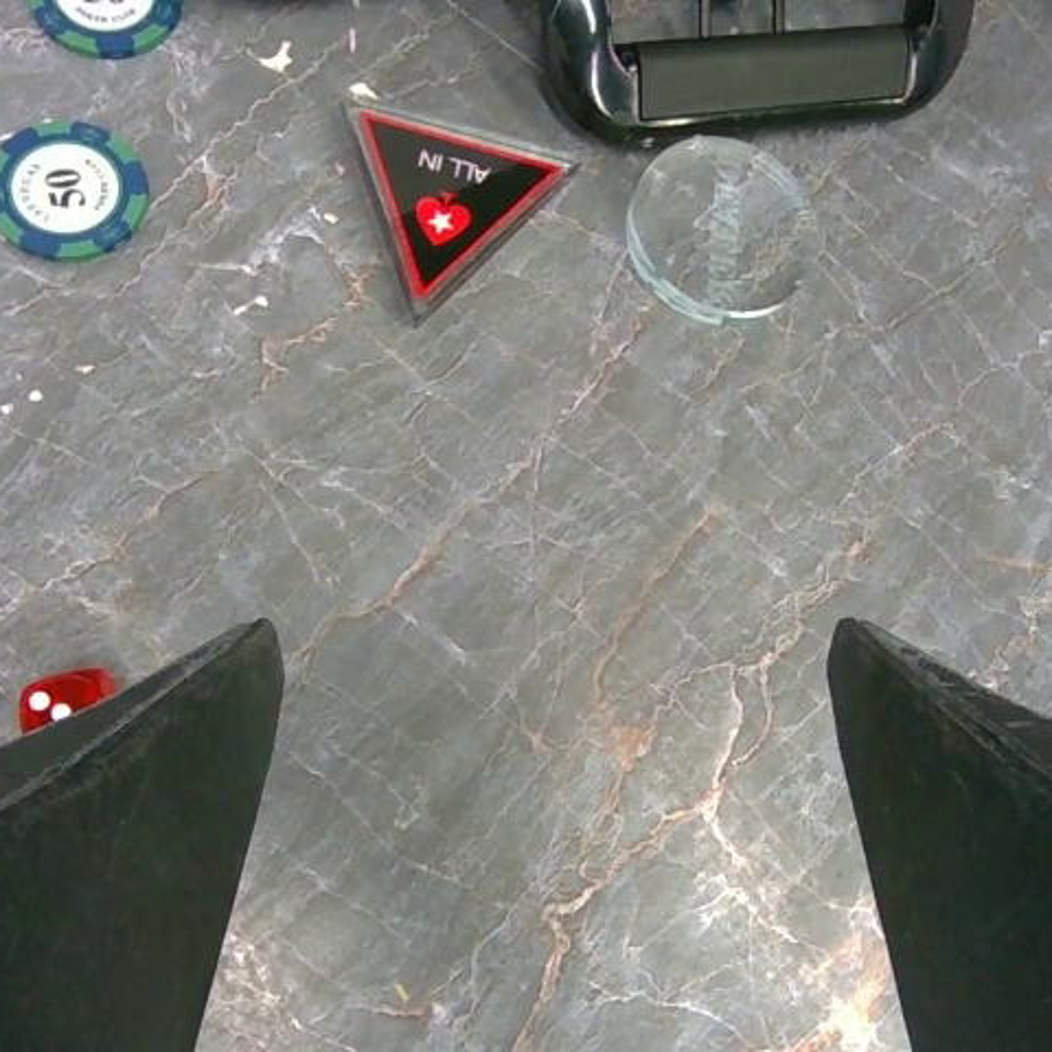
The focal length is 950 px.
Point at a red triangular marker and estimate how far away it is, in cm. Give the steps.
Position in the image: (465, 180)
Endpoints: (366, 106), (500, 245)
Size in the image = sqrt((500 - 366)^2 + (245 - 106)^2) = 193 px
True size: about 5.5 cm
Distance from the camera = focal length * true size / size in the image = 950 * 5.5 / 193 = 27.1 cm
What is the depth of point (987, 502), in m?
0.284
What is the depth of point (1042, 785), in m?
0.085
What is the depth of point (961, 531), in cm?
28.0
